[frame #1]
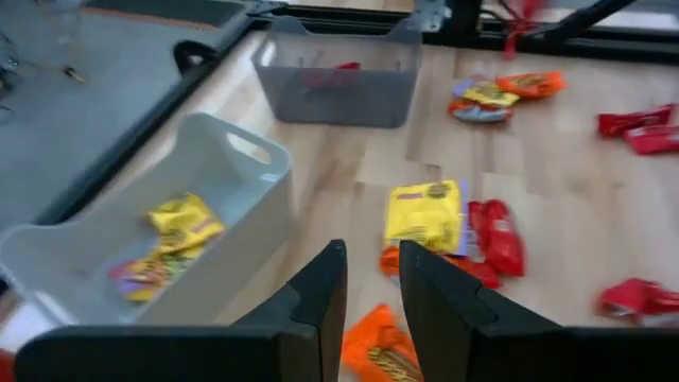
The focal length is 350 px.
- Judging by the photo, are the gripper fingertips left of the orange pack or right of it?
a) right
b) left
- b
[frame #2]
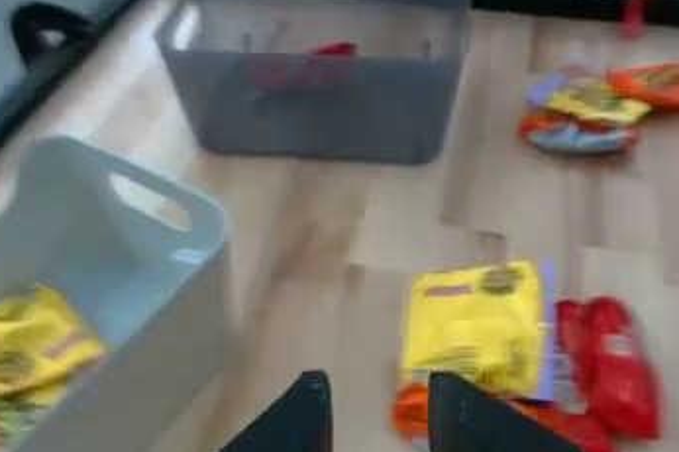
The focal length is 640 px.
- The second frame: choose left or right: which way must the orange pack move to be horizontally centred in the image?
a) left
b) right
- a
